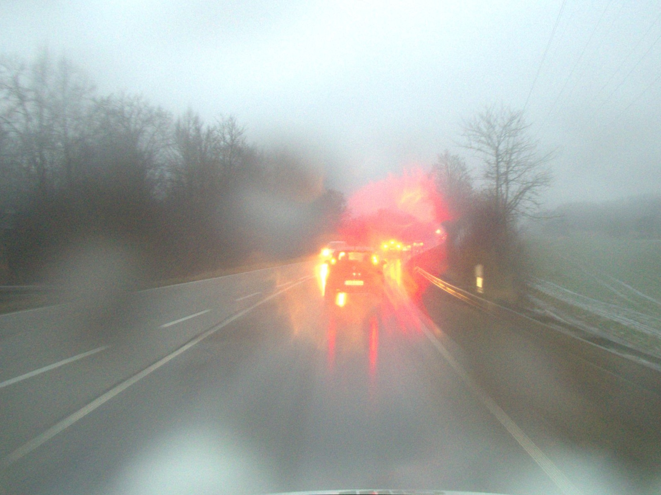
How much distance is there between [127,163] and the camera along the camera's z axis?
31.9 m

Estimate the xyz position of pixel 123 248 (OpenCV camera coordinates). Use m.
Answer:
(-9.12, 0.06, 29.80)

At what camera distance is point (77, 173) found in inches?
1594

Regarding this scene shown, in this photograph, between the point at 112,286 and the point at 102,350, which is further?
the point at 112,286

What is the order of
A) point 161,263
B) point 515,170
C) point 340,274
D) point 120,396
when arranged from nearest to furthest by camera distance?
point 120,396 < point 340,274 < point 515,170 < point 161,263

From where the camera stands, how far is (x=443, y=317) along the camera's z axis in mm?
13712

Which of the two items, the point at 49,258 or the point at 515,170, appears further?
the point at 515,170

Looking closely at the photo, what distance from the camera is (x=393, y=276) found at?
17252mm

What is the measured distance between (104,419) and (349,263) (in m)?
11.7

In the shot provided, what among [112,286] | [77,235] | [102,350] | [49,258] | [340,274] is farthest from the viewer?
[77,235]

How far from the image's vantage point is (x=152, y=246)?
3287cm

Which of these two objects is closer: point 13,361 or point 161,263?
point 13,361

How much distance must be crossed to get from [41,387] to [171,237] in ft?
92.9

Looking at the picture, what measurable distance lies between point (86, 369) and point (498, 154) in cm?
2458

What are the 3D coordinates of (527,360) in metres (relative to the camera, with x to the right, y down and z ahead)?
(2.65, 1.45, 8.86)

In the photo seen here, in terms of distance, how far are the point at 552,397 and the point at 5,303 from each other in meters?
13.7

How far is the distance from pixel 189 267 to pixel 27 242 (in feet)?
50.9

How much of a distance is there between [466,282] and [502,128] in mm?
17902

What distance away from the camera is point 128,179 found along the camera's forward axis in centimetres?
3347

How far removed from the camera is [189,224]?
131 ft

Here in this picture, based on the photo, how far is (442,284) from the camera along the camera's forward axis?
13.3 meters

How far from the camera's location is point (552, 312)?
30.1ft

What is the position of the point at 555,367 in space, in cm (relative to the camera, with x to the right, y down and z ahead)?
(285, 146, 837)
